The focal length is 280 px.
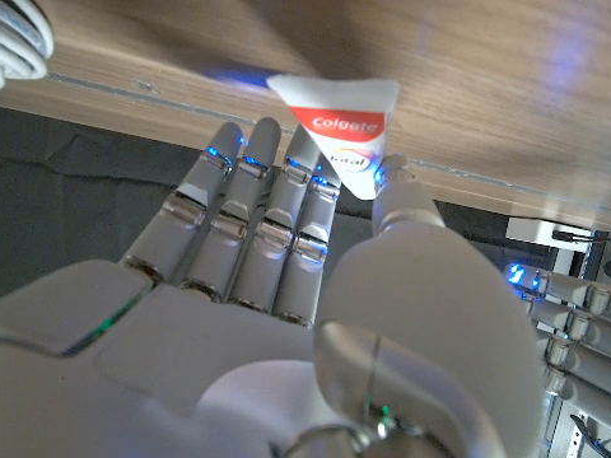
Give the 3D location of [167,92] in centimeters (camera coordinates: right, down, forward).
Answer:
(-9.9, -9.0, 20.0)

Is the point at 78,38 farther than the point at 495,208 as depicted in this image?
No

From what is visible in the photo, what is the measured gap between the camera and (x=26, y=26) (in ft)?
0.368

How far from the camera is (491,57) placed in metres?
0.101

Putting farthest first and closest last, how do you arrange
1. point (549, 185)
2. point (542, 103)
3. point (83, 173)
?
point (83, 173) > point (549, 185) > point (542, 103)

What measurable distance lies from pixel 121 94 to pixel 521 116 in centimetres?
27.3

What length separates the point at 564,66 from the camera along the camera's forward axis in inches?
3.90

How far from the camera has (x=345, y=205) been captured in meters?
0.644

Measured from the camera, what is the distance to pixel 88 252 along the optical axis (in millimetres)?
557

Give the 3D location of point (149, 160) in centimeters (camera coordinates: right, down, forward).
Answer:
(-30.3, -12.1, 53.9)

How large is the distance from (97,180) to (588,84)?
0.657 meters

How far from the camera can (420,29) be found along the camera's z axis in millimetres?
93

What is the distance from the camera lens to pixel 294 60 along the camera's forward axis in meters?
0.125

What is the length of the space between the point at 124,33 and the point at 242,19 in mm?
66

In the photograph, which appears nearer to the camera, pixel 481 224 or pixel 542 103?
pixel 542 103

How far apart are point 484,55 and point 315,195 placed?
7.9 centimetres

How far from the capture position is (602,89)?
10.9 cm

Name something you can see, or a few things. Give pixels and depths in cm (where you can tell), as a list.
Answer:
- toothpaste (339, 127)
- wooden table (505, 89): 12.0 cm
